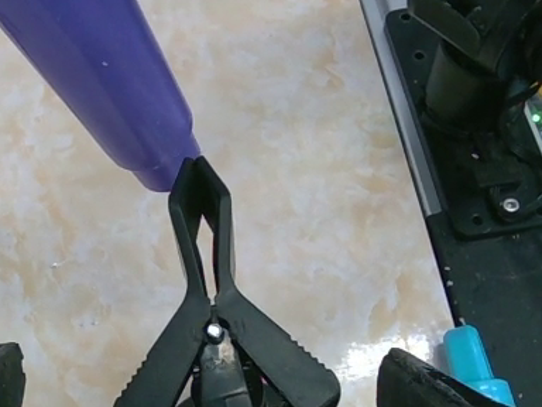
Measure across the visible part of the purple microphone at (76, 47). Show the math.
True size ≈ 3.0 cm
Edges: (42, 77), (134, 0)
Size in the image = sqrt((134 - 42)^2 + (77 - 0)^2) = 120 px
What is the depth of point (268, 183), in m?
0.43
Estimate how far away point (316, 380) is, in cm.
13.6
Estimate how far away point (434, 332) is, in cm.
36.9
